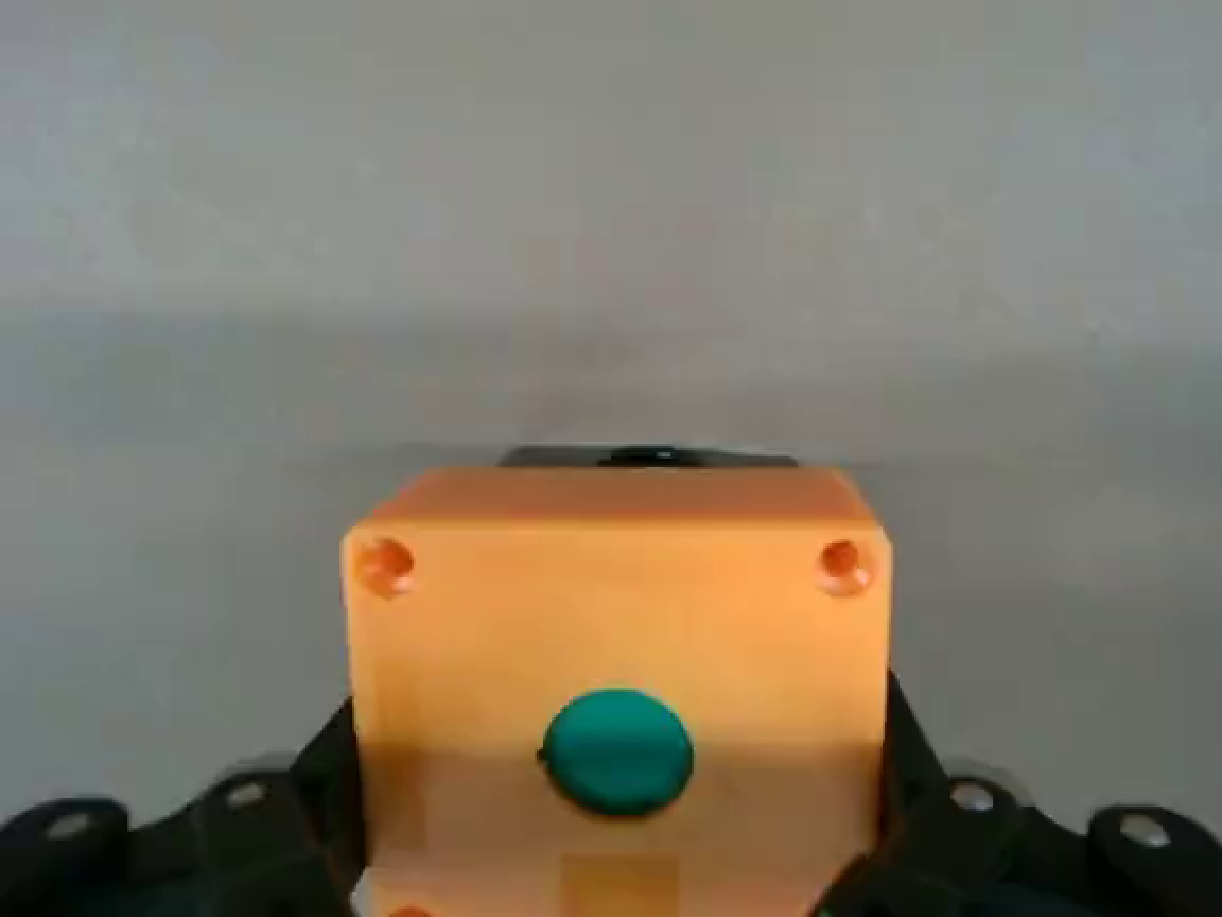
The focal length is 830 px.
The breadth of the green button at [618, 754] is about 2.2 centimeters.
